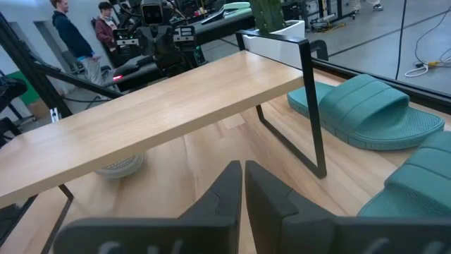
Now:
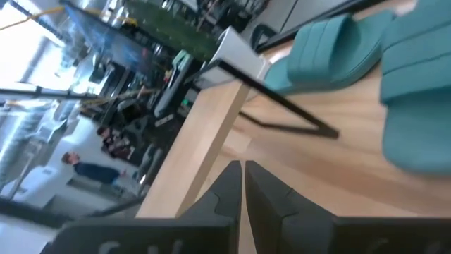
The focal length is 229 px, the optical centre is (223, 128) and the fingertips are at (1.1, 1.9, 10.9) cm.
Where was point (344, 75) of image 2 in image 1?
[364, 138]
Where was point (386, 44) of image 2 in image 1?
[430, 143]
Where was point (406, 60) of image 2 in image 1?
[436, 167]
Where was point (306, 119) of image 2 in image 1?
[314, 150]
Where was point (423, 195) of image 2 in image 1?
out of view
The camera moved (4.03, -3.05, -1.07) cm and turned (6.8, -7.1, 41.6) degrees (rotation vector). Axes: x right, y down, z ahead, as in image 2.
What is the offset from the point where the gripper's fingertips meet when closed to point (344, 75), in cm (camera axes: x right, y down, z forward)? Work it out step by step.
In image 1: (364, 138)
Lens distortion: small
Corrected for the turn = (364, 138) rotated by (-6.8, 7.1, -41.6) degrees = (379, 51)
Shift in x = 379 - 344 = 35 px
Pixels from centre = 379 - 223 = 156 px
Depth = (focal length * move right - pixels from centre * move ahead) / shift = (229 * 4.03 - 156 * (-1.07)) / 35 = (922.87 - (-166.92)) / 35 = 1089.79 / 35 = 31.1 cm
Right of the camera: about 16.7 cm
Down from the camera: about -7.3 cm
Offset = (right, down, depth) - fingertips = (16.7, -7.3, 31.1) - (1.1, 1.9, 10.9) = (15.6, -9.2, 20.2) cm
Between the fingers? no
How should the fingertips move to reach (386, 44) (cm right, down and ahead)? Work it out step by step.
In image 1: (430, 143)
Lens distortion: small
Corrected for the turn = (430, 143) rotated by (-6.8, 7.1, -41.6) degrees = (441, 5)
Shift in x = 441 - 386 = 55 px
Pixels from centre = 441 - 223 = 218 px
Depth = (focal length * move right - pixels from centre * move ahead) / shift = (229 * 4.03 - 218 * (-1.07)) / 55 = (922.87 - (-233.26)) / 55 = 1156.13 / 55 = 21.0 cm
Right of the camera: about 15.2 cm
Down from the camera: about -7.9 cm
Offset = (right, down, depth) - fingertips = (15.2, -7.9, 21.0) - (1.1, 1.9, 10.9) = (14.1, -9.8, 10.1) cm
Between the fingers? no
